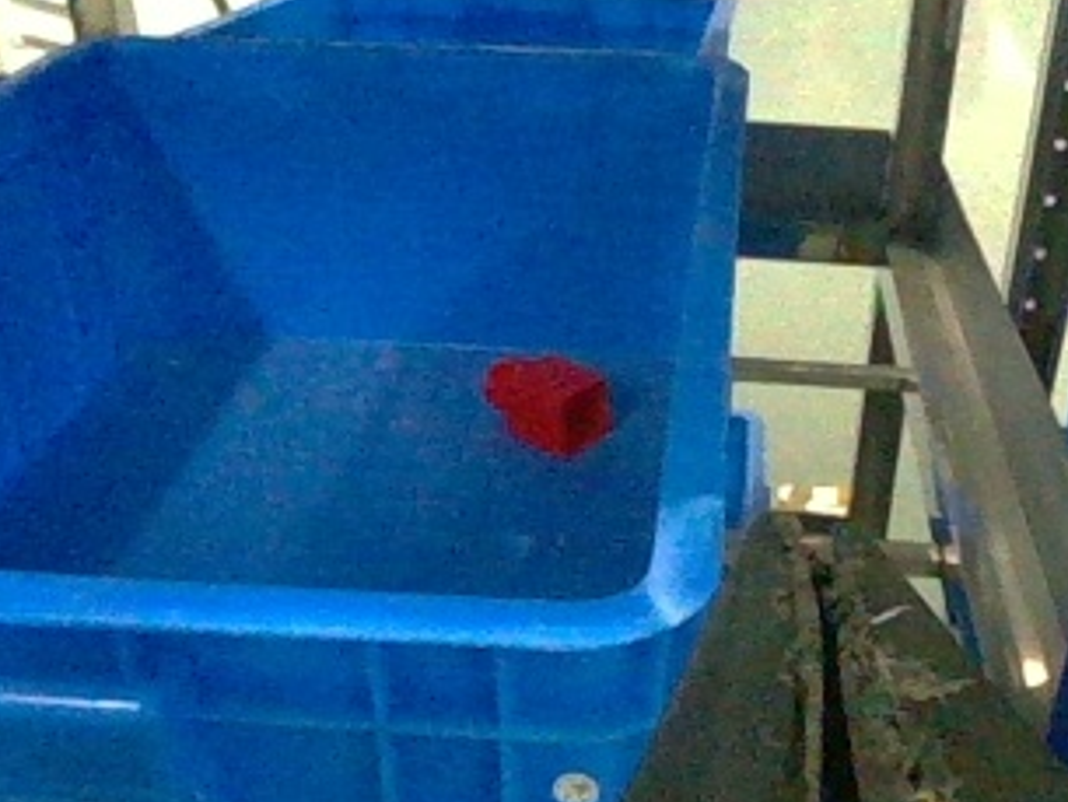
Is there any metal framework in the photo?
Yes, metal framework can be seen on the right side.

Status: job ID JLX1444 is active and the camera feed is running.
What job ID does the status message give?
The job ID is JLX1444.

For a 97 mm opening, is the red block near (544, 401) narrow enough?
yes

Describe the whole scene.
A blue plastic bin with a single small red block on its floor fills much of the view. Part of another blue bin is behind it, and metal framing runs along the right side. The image is grainy, with bright areas in the background.

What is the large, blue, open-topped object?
It is a plastic bin.

